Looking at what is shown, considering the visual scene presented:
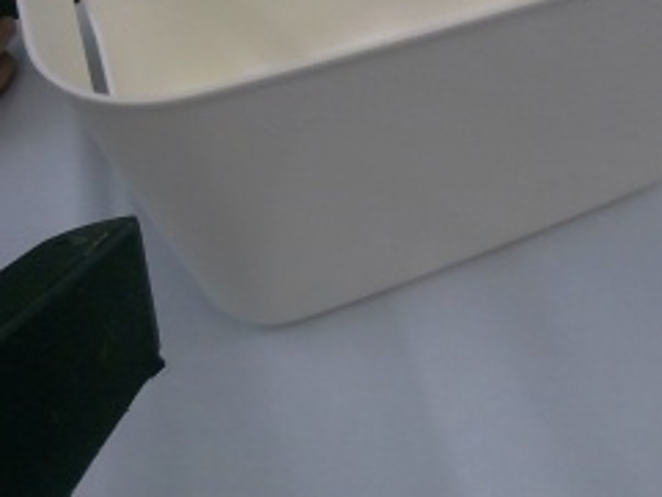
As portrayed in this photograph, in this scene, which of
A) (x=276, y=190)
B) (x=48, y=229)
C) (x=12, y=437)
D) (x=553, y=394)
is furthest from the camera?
(x=48, y=229)

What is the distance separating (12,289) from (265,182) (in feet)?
0.362

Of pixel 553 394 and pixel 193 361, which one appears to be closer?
pixel 553 394

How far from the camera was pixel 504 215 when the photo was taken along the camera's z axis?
248mm

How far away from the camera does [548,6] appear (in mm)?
154

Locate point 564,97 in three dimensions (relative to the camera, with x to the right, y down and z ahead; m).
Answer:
(0.078, -0.051, 0.192)

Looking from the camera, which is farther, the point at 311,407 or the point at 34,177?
the point at 34,177

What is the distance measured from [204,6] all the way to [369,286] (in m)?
0.172

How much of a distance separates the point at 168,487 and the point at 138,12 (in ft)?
0.691

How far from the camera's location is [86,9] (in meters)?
0.253

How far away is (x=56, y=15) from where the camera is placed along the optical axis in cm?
19.6

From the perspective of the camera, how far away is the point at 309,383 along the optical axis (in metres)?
0.258

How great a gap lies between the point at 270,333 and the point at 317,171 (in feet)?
0.369

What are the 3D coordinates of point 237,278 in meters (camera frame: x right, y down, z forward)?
(-0.034, 0.011, 0.230)

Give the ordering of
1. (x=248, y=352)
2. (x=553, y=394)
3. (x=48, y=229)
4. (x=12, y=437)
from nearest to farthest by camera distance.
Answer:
(x=12, y=437) → (x=553, y=394) → (x=248, y=352) → (x=48, y=229)

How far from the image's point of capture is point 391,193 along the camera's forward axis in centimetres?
20.5

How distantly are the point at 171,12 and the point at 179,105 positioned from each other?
0.609 feet

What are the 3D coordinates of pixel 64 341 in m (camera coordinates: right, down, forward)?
(-0.030, 0.011, 0.073)

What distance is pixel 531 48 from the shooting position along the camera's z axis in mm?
166

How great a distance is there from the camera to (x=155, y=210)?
19.6 centimetres

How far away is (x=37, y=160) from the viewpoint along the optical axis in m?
0.350

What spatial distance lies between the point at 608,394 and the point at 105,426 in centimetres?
21.7

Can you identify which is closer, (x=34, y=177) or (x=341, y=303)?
(x=341, y=303)
